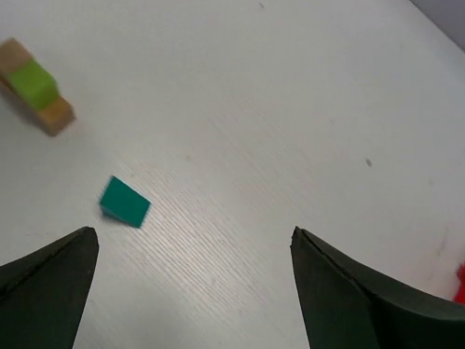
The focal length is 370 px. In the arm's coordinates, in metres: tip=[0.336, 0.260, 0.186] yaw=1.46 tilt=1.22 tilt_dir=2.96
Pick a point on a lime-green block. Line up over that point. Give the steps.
Lime-green block: pixel (32, 81)
Going straight down, the gripper lands at: (162, 279)
Gap right in the image ≈ -0.111 m
Gap up in the image ≈ 0.141 m
Image right, in the arm's axes = (cos(yaw), sin(yaw)) = (cos(1.46), sin(1.46)) = (0.111, 0.994)
Image up, in the arm's axes = (-sin(yaw), cos(yaw)) = (-0.994, 0.111)
Move = gap right · image right + gap up · image up = -0.111 · (0.111, 0.994) + 0.141 · (-0.994, 0.111) = (-0.152, -0.095) m
New position = tip + move = (0.336, 0.260) + (-0.152, -0.095) = (0.184, 0.165) m
Length of the move = √((-0.152)² + (-0.095)²) = 0.179 m
Lined up before the move (within 0.02 m)? 0.179 ≥ 0.02, so no
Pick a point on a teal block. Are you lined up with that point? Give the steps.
Teal block: pixel (122, 204)
Going straight down, the gripper lands at: (162, 279)
Gap right in the image ≈ -0.037 m
Gap up in the image ≈ 0.056 m
Image right, in the arm's axes = (cos(yaw), sin(yaw)) = (cos(1.46), sin(1.46)) = (0.111, 0.994)
Image up, in the arm's axes = (-sin(yaw), cos(yaw)) = (-0.994, 0.111)
Move = gap right · image right + gap up · image up = -0.037 · (0.111, 0.994) + 0.056 · (-0.994, 0.111) = (-0.060, -0.031) m
New position = tip + move = (0.336, 0.260) + (-0.060, -0.031) = (0.276, 0.229) m
Length of the move = √((-0.060)² + (-0.031)²) = 0.068 m
Lined up (within 0.02 m)? 0.068 ≥ 0.02, so no
